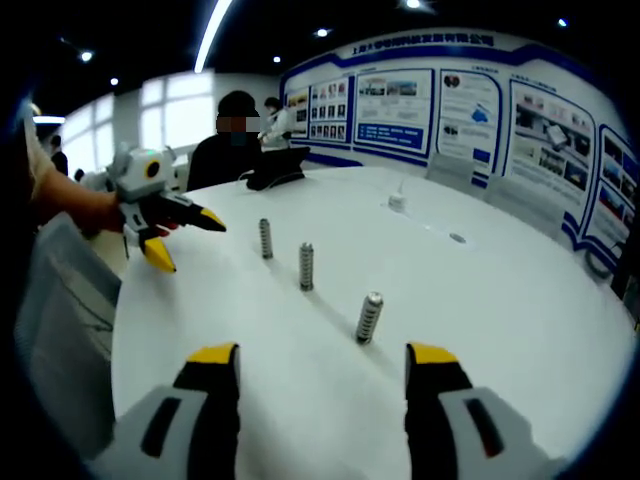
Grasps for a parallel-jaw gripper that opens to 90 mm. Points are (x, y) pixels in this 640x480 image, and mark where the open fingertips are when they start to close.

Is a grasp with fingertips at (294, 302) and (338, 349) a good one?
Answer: No

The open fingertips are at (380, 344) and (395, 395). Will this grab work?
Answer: No

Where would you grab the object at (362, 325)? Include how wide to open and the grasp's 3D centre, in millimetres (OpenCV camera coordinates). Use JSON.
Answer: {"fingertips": [[350, 314], [386, 327]], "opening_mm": 33, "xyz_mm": [38, 64, 170]}

